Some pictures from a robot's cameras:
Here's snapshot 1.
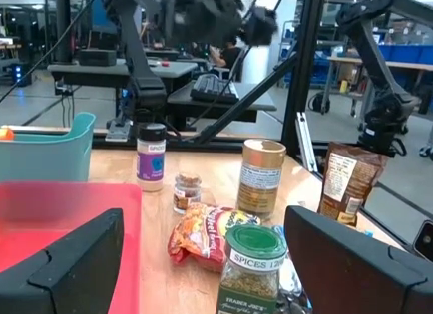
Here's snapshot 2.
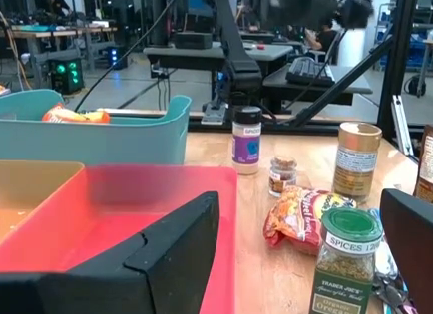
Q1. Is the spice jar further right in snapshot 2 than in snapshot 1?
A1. yes

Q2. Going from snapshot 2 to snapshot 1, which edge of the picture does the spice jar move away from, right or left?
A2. right

